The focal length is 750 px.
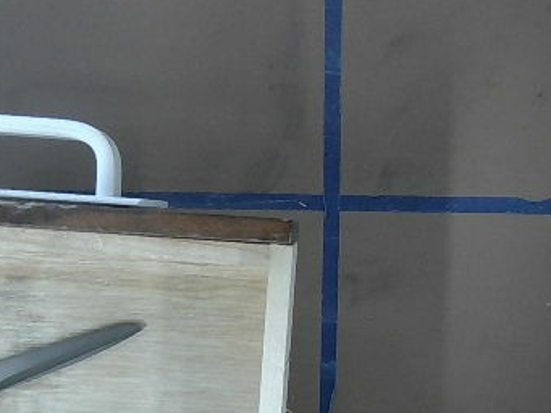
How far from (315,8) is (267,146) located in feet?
0.280

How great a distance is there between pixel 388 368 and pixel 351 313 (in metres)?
0.044

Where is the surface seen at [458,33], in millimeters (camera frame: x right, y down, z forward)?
(109, -103, 451)

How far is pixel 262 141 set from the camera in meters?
0.465

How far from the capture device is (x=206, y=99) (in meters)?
0.465

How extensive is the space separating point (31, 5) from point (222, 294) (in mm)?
224

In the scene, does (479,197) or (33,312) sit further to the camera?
(479,197)

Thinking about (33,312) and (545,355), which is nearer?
(33,312)

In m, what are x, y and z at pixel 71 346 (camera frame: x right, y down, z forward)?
(-0.097, 0.067, 0.365)

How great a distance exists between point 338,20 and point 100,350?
23.4 centimetres

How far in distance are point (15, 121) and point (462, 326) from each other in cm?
28.8

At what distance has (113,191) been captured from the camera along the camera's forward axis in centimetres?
32.9

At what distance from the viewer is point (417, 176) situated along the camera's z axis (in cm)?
46.1

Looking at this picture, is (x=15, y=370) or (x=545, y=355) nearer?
(x=15, y=370)

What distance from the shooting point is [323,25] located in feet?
1.495

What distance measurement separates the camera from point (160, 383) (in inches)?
14.37

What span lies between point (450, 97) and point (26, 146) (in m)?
0.257

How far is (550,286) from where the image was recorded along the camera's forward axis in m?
0.462

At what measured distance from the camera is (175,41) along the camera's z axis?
1.519 ft

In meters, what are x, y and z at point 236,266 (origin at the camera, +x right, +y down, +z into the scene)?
(-0.016, 0.025, 0.314)

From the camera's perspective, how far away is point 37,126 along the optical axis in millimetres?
332
